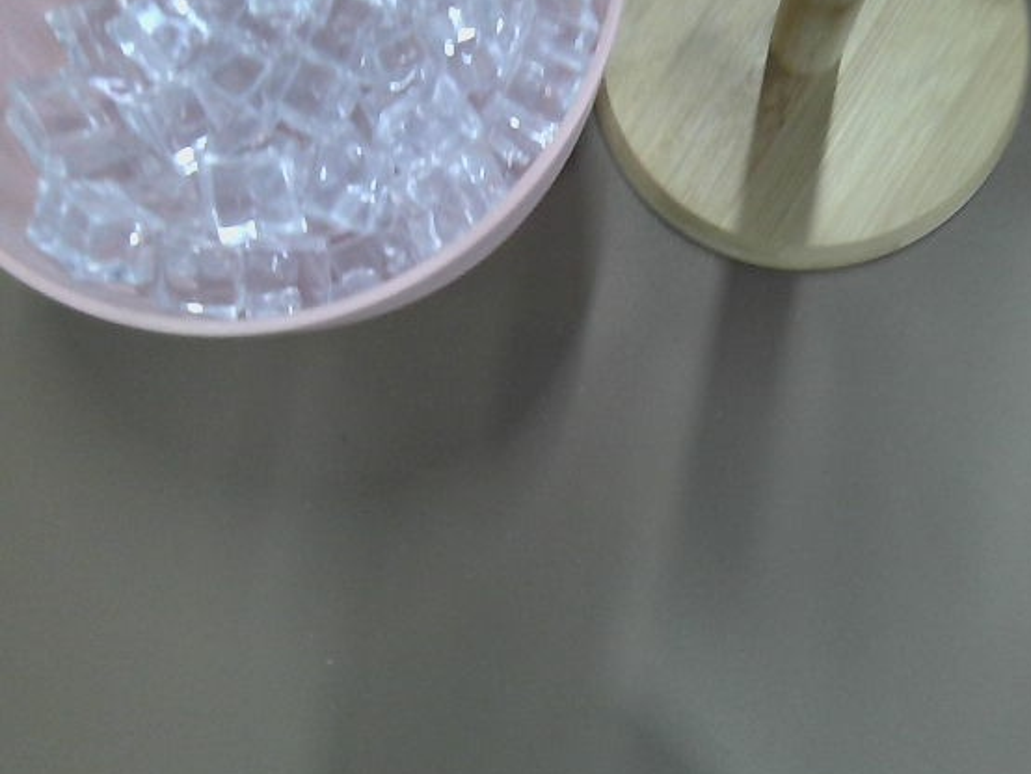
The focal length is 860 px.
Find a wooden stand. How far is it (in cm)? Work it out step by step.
Pixel: (808, 131)
Endpoints: (602, 117), (1017, 117)
Apparent size = 1017 - 602 = 415 px
True size ~ 14.2 cm
Depth = focal length * true size / apparent size = 860 * 14.2 / 415 = 29.4 cm
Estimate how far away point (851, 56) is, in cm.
29.6
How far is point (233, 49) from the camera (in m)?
0.27
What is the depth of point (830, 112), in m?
0.29
